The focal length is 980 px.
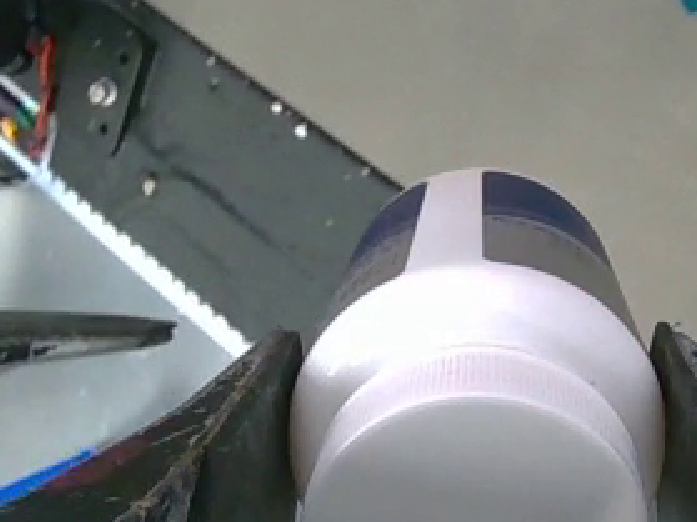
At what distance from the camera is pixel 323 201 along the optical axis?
1.484ft

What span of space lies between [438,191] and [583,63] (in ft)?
0.720

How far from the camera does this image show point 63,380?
0.602 m

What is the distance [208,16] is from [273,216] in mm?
100

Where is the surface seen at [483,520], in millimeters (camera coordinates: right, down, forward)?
(15, 28, 106)

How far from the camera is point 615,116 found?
358mm

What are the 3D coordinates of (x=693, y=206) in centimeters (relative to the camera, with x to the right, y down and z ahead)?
(12.7, -2.0, 34.7)

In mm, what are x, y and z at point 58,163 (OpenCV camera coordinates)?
(-154, -54, 560)

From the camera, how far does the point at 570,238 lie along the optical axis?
148 mm

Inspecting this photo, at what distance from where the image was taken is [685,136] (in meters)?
0.343

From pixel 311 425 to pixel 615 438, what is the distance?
40mm

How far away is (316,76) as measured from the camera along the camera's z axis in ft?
1.450

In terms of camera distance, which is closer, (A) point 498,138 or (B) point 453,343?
(B) point 453,343

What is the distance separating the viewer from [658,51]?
1.121ft

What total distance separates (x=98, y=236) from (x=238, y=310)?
0.103 meters

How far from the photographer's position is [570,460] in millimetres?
102

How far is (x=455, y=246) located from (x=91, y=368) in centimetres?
48.1

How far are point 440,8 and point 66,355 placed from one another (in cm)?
23.7

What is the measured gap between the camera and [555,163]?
37.8cm
